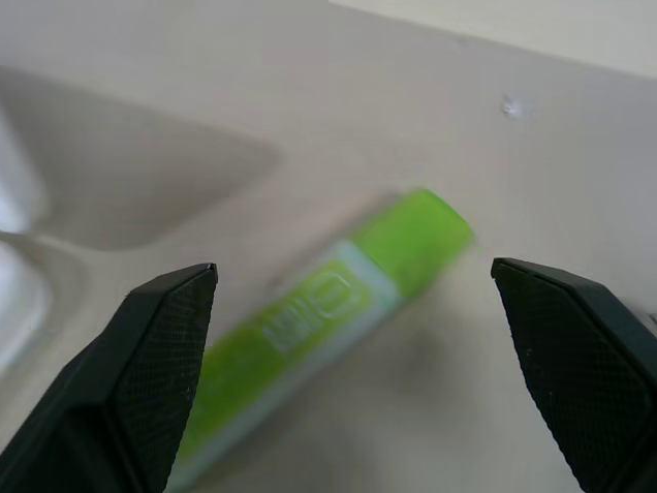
Q1. Depth to the light green marker at (317, 319), please. A rough figure will do. Use a full sentence.
A1. The range from the camera to the light green marker at (317, 319) is 12 centimetres.

Q2. I want to know how far the spot at pixel (191, 306) is from the camera. A rough figure will do. Use a full sentence.
A2. Relative to the camera, the spot at pixel (191, 306) sits at a depth of 8 centimetres.

Q3. How far is the spot at pixel (162, 426) from me, looking through this camera? A rough figure will do. Use a full sentence.
A3. In camera coordinates, the spot at pixel (162, 426) has a depth of 7 centimetres.

Q4. Tell me the distance from the viewpoint to the spot at pixel (424, 281). A rough figure will do. Use a full sentence.
A4. The picture puts the spot at pixel (424, 281) at a depth of 14 centimetres.

Q5. Where along the depth axis is the spot at pixel (318, 360), counting from the camera? A rough figure will do. Use a full sentence.
A5. The distance from the camera to the spot at pixel (318, 360) is 12 centimetres.

Q6. is the camera less than 5 centimetres away from the spot at pixel (281, 390)
A6. no

Q7. Let me check the distance from the light green marker at (317, 319) to the spot at pixel (424, 281). A rough figure will do. Use a full sentence.
A7. A string stretched from the light green marker at (317, 319) to the spot at pixel (424, 281) would measure 4 centimetres.

